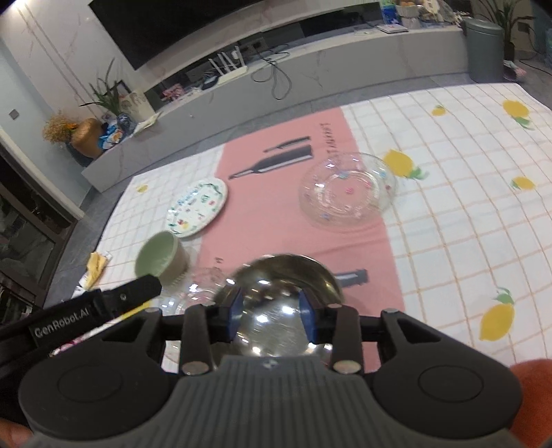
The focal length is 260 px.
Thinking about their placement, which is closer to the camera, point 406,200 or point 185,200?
point 406,200

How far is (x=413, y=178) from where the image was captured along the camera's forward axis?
0.34m

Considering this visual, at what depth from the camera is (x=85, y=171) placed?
6.199ft

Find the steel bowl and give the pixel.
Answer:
(286, 278)

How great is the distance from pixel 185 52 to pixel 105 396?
6.236ft

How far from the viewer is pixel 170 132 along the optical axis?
1617 mm

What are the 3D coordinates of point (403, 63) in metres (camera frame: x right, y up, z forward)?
(0.773, 0.995, 1.141)

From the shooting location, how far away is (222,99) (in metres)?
1.42

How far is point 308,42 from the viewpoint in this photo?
4.303ft

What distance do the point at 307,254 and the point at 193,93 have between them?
5.275 ft

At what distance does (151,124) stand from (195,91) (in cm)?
38.1

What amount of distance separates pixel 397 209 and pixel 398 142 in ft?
0.49

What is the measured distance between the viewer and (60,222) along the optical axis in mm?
2041

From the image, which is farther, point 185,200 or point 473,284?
point 185,200

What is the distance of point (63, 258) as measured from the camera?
1.76 metres

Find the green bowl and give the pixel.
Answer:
[161, 259]

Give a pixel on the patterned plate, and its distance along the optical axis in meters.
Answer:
(196, 207), 0.503 meters

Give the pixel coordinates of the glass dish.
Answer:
[346,193]

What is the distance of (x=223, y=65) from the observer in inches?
55.64

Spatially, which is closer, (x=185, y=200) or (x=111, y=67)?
(x=185, y=200)

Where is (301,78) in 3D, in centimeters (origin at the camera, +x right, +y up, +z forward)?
(16.9, 89.4, 130.2)
